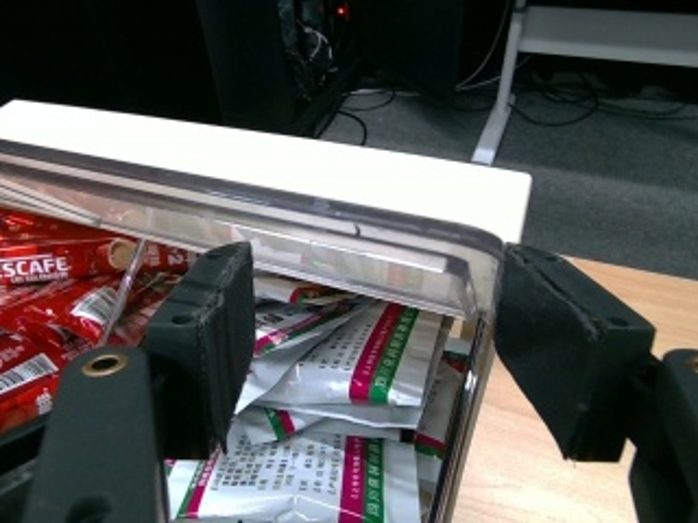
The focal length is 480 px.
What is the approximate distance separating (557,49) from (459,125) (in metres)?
0.401

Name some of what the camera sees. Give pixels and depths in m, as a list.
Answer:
- white-and-green sachets (356, 369): 0.159 m

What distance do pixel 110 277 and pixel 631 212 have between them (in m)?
1.551

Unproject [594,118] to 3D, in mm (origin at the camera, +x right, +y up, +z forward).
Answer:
(907, 528, 1765)

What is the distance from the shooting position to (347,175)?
0.579 ft

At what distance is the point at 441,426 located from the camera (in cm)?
18.3

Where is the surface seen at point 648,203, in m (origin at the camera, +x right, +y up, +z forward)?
(0.905, 0.174, 1.443)

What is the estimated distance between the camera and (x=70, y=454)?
0.049m

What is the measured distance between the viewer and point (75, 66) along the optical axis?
1.091 metres

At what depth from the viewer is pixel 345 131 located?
182.9cm

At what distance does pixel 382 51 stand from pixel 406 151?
42.3 centimetres

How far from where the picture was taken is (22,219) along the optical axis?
0.219 meters

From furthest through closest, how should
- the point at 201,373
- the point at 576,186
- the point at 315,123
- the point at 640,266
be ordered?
1. the point at 315,123
2. the point at 576,186
3. the point at 640,266
4. the point at 201,373

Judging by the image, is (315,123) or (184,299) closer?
(184,299)

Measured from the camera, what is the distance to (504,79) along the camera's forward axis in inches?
66.06

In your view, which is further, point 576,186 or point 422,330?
point 576,186

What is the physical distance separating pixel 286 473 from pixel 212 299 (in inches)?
3.91

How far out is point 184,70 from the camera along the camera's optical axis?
53.94 inches
